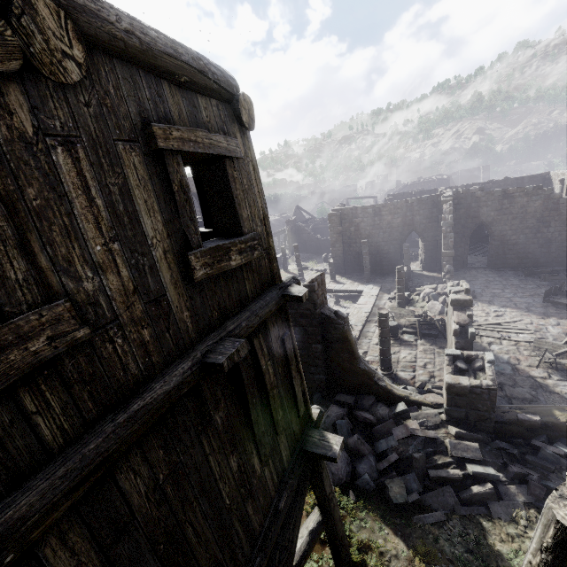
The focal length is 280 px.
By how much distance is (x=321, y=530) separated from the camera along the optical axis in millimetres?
5621

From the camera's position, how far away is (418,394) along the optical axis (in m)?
10.9

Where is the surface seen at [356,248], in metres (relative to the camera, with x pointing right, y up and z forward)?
(7.56, 3.62, 29.31)

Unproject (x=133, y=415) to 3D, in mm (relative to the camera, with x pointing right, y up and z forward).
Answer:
(-1099, -969, 2074)

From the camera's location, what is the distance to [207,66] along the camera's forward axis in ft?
10.1

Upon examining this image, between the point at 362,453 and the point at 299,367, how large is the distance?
6.23m

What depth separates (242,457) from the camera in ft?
11.0

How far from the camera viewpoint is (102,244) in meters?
2.04

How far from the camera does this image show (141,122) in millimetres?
2361

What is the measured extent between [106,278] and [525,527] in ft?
35.5

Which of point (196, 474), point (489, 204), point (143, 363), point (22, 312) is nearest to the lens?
point (22, 312)

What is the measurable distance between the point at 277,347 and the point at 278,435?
1268mm

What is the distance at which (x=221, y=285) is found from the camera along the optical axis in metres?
3.21

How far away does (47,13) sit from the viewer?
172 cm

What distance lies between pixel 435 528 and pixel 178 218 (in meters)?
9.56

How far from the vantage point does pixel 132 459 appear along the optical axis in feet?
6.97

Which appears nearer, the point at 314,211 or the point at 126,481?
the point at 126,481

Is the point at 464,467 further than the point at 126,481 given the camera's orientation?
Yes

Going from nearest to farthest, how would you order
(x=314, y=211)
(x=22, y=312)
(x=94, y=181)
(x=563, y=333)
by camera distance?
(x=22, y=312) → (x=94, y=181) → (x=563, y=333) → (x=314, y=211)

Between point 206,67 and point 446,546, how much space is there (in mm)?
10590

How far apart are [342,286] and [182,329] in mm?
23910

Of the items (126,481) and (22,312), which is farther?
(126,481)

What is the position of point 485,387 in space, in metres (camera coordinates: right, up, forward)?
(6.21, -3.19, 8.70)
